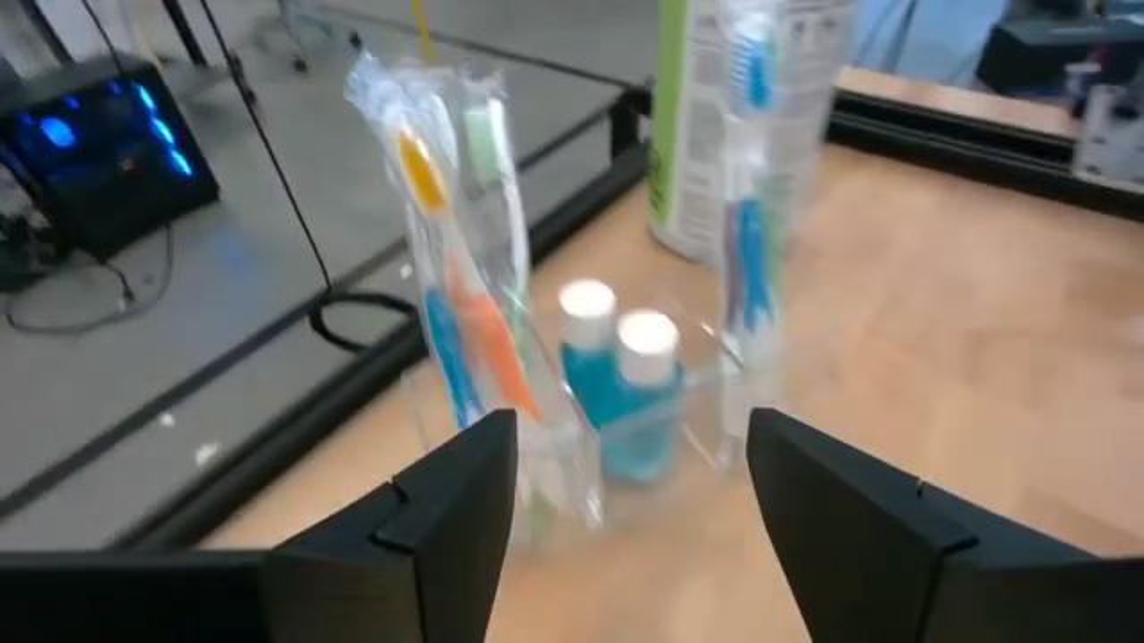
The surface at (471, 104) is 16 cm above the table.
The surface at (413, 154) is 16 cm above the table.
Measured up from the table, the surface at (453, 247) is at 13 cm.
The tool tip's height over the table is 16 cm.
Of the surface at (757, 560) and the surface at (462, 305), the surface at (757, 560) is lower.
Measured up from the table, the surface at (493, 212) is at 13 cm.
